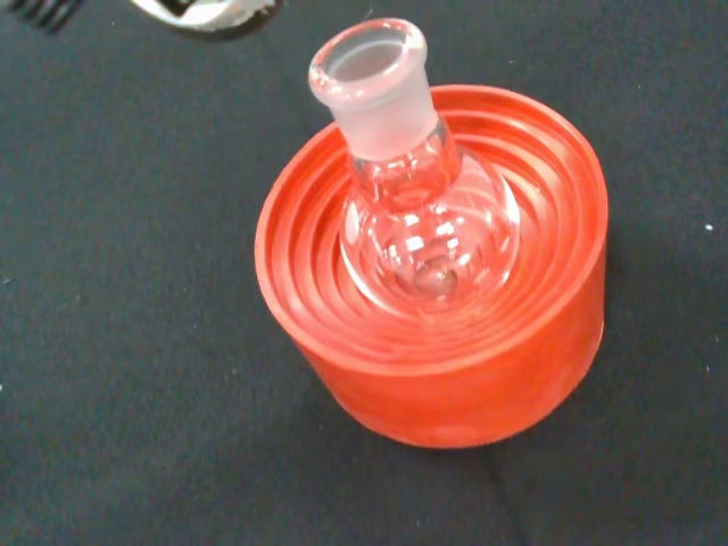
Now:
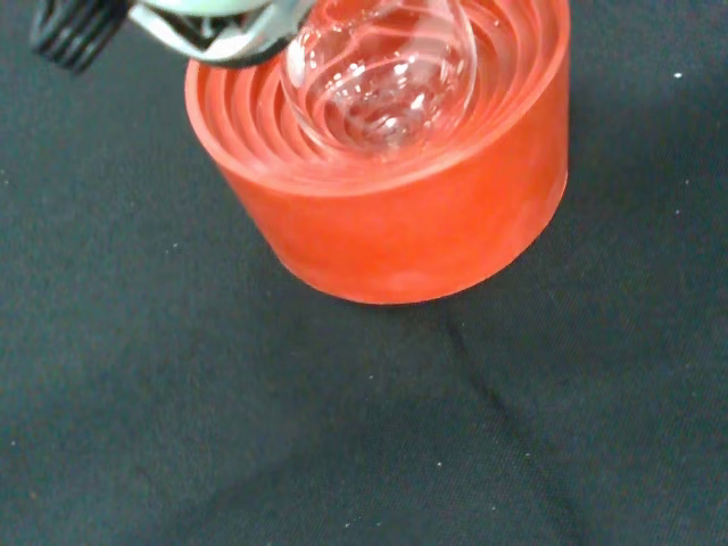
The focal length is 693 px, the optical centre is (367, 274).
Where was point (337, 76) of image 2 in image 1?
[391, 248]
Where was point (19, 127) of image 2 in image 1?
[91, 246]
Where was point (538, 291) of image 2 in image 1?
[576, 443]
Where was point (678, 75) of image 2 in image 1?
[709, 228]
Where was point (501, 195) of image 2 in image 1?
[542, 366]
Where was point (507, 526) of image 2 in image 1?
out of view
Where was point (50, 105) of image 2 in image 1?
[119, 225]
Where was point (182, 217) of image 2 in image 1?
[241, 345]
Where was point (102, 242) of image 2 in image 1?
[167, 367]
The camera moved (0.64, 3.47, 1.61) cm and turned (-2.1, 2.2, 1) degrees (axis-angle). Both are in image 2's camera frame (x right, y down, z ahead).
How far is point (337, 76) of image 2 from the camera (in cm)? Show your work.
Match in image 1: (391, 248)
Lens distortion: small
Without the rotation = (391, 248) rotated by (2.1, -2.2, -1) degrees = (364, 222)
Disparity in y = 222 - 76 = 146 px
Pixels from centre = 222 - 274 = -52 px
Depth = (focal length * move down - pixels from centre * move ahead) / disparity = (693 * 3.47 - (-52) * 1.61) / 146 = (2404.71 - (-83.72)) / 146 = 2488.43 / 146 = 17.0 cm
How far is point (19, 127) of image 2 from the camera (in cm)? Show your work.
Match in image 1: (91, 246)
Lens distortion: small
Without the rotation = (91, 246) rotated by (2.1, -2.2, -1) degrees = (58, 225)
Disparity in y = 225 - 127 = 98 px
Pixels from centre = 225 - 274 = -49 px
Depth = (focal length * move down - pixels from centre * move ahead) / disparity = (693 * 3.47 - (-49) * 1.61) / 98 = (2404.71 - (-78.89)) / 98 = 2483.6 / 98 = 25.3 cm
